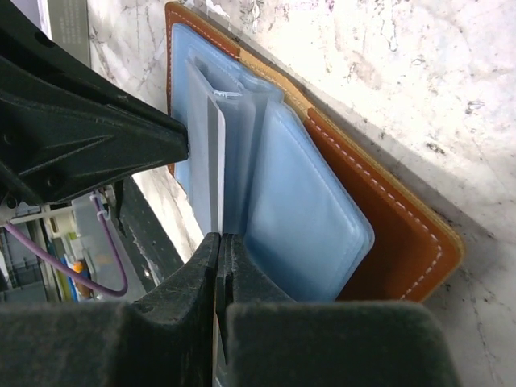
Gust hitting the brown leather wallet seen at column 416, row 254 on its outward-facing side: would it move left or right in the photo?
Left.

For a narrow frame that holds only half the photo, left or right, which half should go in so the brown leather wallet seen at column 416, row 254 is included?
Right.

